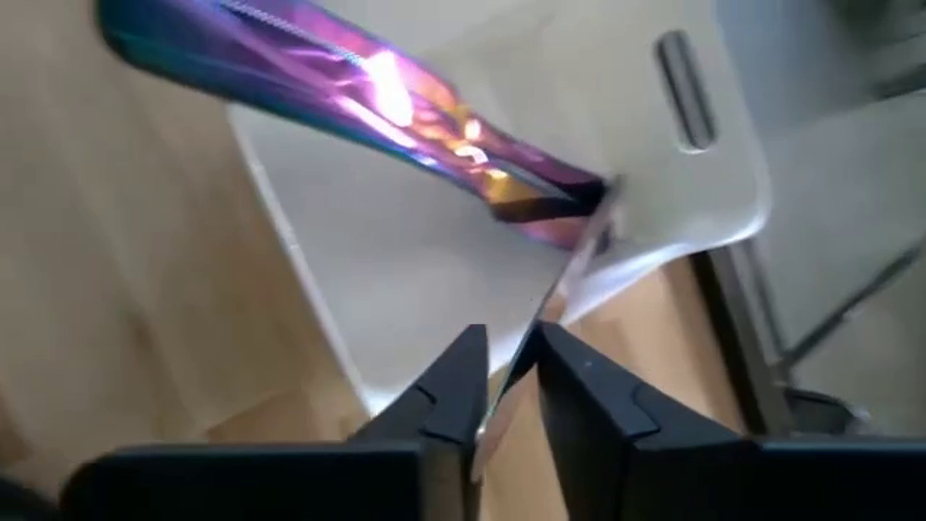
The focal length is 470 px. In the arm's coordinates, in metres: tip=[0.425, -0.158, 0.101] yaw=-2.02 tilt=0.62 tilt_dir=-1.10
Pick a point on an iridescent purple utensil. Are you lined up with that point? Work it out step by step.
Iridescent purple utensil: pixel (363, 87)
Where the gripper would land if lowered straight down: (400, 329)
Gap right in the image ~ -0.034 m
Gap up in the image ~ 0.064 m
Image right, in the arm's axes = (cos(yaw), sin(yaw)) = (cos(-2.02), sin(-2.02)) = (-0.434, -0.901)
Image up, in the arm's axes = (-sin(yaw), cos(yaw)) = (0.901, -0.434)
Move = gap right * image right + gap up * image up = -0.034 * (-0.434, -0.901) + 0.064 * (0.901, -0.434) = (0.072, 0.003) m
Goal = tip + move = (0.425, -0.158) + (0.072, 0.003) = (0.497, -0.155) m
Distance to move = sqrt(0.072**2 + 0.003**2) = 0.072 m
Lined up (within 0.02 m)? 0.072 >= 0.02, so no
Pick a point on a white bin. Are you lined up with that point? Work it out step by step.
White bin: pixel (436, 246)
Where the gripper would land if lowered straight down: (400, 329)
Gap right in the image ~ 0.015 m
Gap up in the image ~ 0.037 m
Image right, in the arm's axes = (cos(yaw), sin(yaw)) = (cos(-2.02), sin(-2.02)) = (-0.434, -0.901)
Image up, in the arm's axes = (-sin(yaw), cos(yaw)) = (0.901, -0.434)
Move = gap right * image right + gap up * image up = 0.015 * (-0.434, -0.901) + 0.037 * (0.901, -0.434) = (0.027, -0.030) m
Goal = tip + move = (0.425, -0.158) + (0.027, -0.030) = (0.452, -0.188) m
Distance to move = sqrt(0.027**2 + (-0.030)**2) = 0.040 m
Lined up (within 0.02 m)? 0.040 >= 0.02, so no
